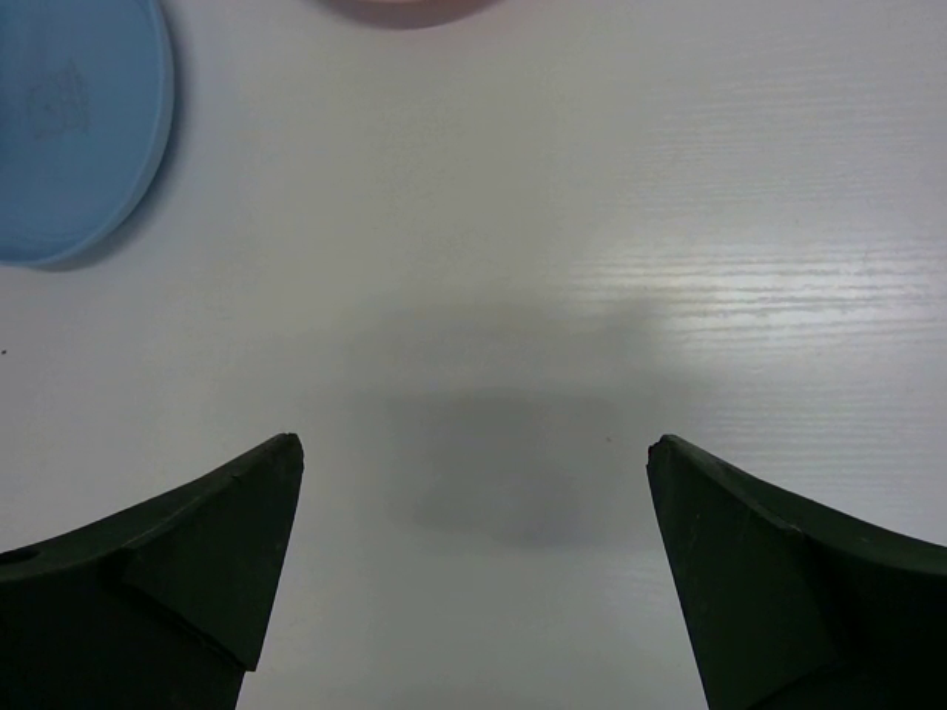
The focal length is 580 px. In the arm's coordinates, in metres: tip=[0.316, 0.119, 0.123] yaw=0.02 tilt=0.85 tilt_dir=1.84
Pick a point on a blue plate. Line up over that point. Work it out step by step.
Blue plate: pixel (86, 70)
Spot straight below the gripper: (554, 396)
Offset right in the picture ~ -0.271 m
Offset up in the picture ~ 0.187 m
Picture right, in the arm's axes = (cos(yaw), sin(yaw)) = (cos(0.02), sin(0.02)) = (1.000, 0.020)
Picture up, in the arm's axes = (-sin(yaw), cos(yaw)) = (-0.020, 1.000)
Move = offset right * picture right + offset up * picture up = -0.271 * (1.000, 0.020) + 0.187 * (-0.020, 1.000) = (-0.275, 0.182) m
New position = tip + move = (0.316, 0.119) + (-0.275, 0.182) = (0.041, 0.301) m
Distance to move = sqrt((-0.275)**2 + 0.182**2) = 0.330 m
Lined up before the move (within 0.02 m)? 0.330 >= 0.02, so no
